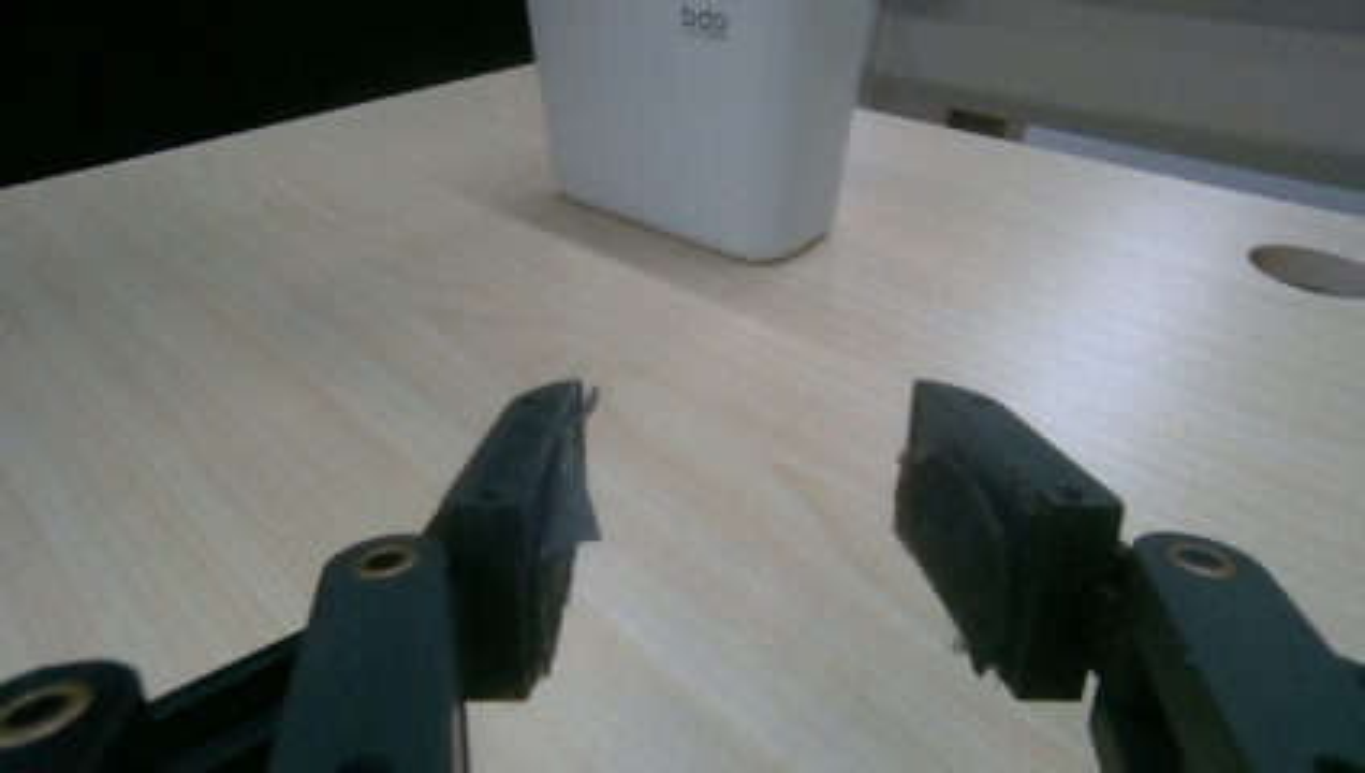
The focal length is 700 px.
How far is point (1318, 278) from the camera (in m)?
0.30
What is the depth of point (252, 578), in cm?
17.5
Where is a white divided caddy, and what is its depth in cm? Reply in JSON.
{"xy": [700, 88], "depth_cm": 26.7}
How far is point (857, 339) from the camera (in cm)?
25.8
